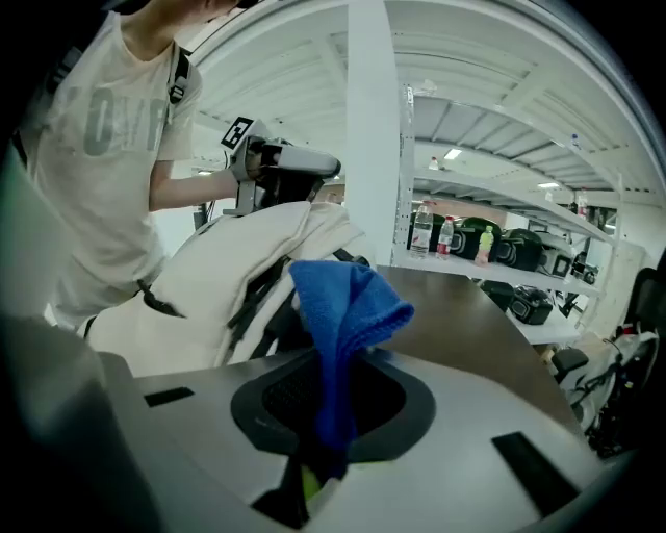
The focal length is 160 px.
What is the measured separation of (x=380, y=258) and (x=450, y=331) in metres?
0.481

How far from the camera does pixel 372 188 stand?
0.594 metres

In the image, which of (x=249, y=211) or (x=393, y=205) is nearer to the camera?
(x=249, y=211)

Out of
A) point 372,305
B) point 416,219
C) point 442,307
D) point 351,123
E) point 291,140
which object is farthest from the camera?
point 291,140

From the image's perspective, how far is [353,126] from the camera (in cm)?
52.1

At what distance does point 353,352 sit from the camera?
0.290 ft

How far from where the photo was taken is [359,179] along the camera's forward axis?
1.950 ft

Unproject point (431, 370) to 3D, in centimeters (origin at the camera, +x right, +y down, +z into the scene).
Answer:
(4.6, 4.9, 6.1)

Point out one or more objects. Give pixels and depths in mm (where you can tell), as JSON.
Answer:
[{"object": "backpack", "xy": [225, 280]}, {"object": "blue cloth", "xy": [338, 311], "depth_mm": 93}]

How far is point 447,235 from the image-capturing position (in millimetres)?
681

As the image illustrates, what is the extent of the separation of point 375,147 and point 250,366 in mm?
741

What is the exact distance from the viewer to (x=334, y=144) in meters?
3.095

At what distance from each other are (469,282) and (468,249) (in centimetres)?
52.3

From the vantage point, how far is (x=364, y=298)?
9.9 cm

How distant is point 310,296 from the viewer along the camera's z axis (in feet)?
0.309

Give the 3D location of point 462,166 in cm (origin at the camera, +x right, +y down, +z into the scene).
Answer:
(307.7, -249.6, 278.4)

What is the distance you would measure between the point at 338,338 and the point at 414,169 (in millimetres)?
762

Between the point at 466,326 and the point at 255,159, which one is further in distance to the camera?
the point at 466,326
